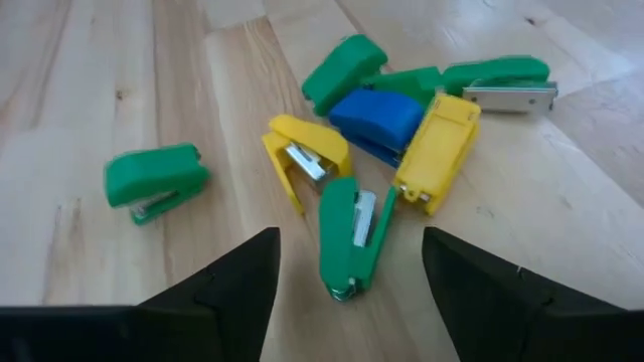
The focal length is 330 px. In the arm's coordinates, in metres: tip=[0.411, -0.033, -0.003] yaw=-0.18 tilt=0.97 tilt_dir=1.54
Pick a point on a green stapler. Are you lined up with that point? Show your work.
Green stapler: pixel (346, 236)
Where the gripper would land if lowered vertically: (354, 240)
Offset right in the picture ~ -0.002 m
Offset up in the picture ~ -0.002 m
Picture right, in the arm's axes = (cos(yaw), sin(yaw)) = (cos(-0.18), sin(-0.18)) = (0.984, -0.179)
Picture up, in the arm's axes = (-sin(yaw), cos(yaw)) = (0.179, 0.984)
Move = offset right * picture right + offset up * picture up = -0.002 * (0.984, -0.179) + (-0.002) * (0.179, 0.984) = (-0.002, -0.002) m
Goal = tip + move = (0.411, -0.033) + (-0.002, -0.002) = (0.409, -0.035) m
Length of the move = sqrt((-0.002)**2 + (-0.002)**2) = 0.003 m
Lined up (within 0.02 m)? 0.003 < 0.02, so yes
